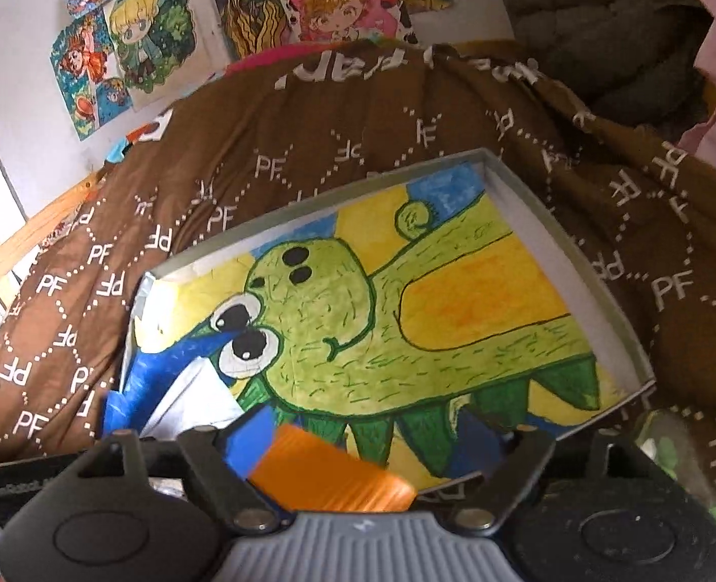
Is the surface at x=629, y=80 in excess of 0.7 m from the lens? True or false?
false
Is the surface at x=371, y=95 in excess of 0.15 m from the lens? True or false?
true
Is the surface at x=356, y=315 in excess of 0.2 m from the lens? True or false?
true
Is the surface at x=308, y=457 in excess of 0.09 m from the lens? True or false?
true
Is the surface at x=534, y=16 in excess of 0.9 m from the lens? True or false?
false
